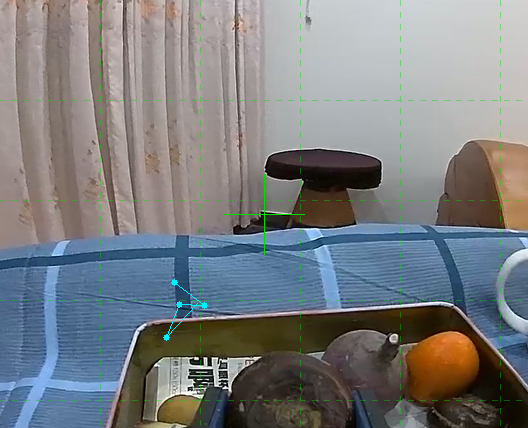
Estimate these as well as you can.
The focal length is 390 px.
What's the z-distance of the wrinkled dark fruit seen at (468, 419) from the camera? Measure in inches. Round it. 6 inches
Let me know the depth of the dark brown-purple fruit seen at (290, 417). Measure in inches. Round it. 4 inches
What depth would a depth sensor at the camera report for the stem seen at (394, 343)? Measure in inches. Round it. 7 inches
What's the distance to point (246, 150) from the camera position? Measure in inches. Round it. 94 inches
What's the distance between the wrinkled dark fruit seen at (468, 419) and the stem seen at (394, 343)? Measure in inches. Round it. 2 inches
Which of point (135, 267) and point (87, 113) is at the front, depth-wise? point (135, 267)
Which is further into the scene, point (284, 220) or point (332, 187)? point (284, 220)
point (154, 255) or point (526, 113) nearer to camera point (154, 255)
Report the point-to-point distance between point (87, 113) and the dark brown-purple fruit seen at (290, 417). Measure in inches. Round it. 53 inches
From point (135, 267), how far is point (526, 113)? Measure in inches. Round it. 95 inches
